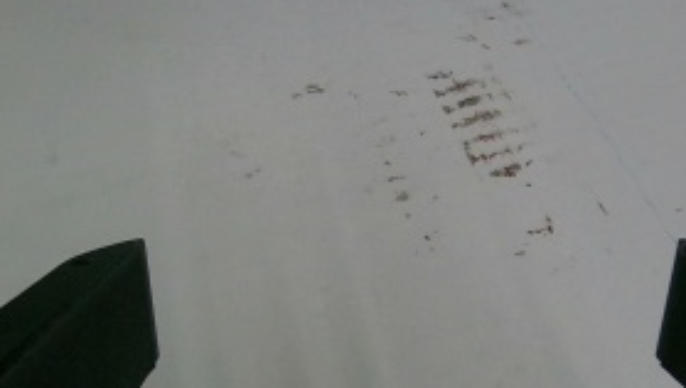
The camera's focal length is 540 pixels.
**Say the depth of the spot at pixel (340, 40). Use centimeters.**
Around 29.5 centimeters

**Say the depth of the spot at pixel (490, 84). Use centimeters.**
Around 28.6 centimeters

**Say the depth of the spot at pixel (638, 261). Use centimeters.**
Around 23.4 centimeters

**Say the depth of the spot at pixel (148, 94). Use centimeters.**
Around 26.3 centimeters

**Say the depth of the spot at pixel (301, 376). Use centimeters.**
Around 19.5 centimeters

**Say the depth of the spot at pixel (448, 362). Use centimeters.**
Around 20.2 centimeters

